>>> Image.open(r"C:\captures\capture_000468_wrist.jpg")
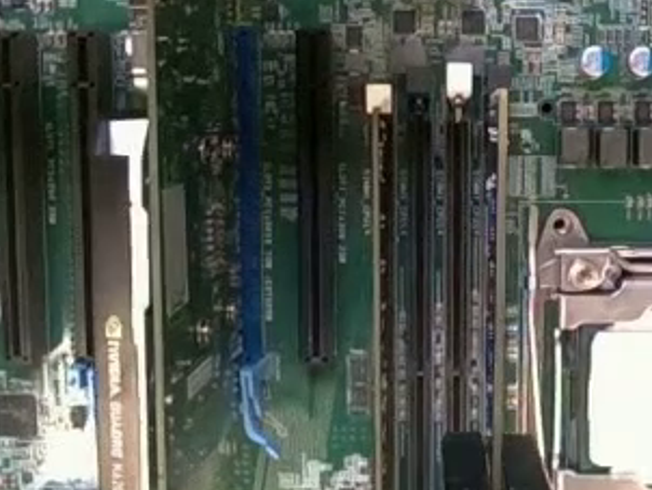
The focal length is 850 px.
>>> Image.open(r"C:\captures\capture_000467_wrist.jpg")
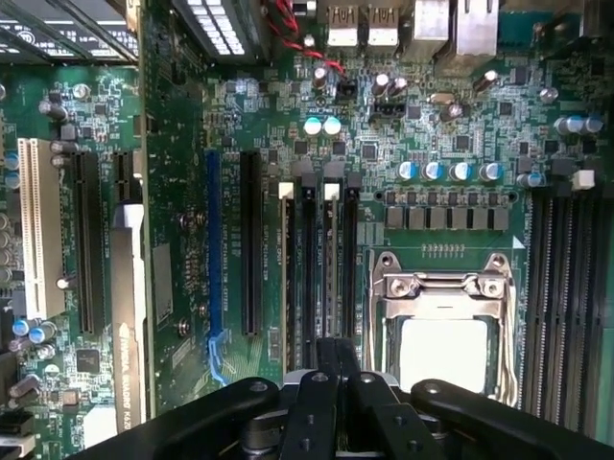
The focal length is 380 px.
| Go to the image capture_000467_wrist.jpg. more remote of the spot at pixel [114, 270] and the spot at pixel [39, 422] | the spot at pixel [39, 422] |
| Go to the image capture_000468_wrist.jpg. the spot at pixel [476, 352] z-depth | 233 millimetres |
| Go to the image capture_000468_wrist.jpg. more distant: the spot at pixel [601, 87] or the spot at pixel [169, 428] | the spot at pixel [601, 87] |
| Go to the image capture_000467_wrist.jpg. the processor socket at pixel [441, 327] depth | 186 millimetres |
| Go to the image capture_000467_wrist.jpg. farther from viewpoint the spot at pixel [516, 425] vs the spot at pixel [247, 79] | the spot at pixel [247, 79] |
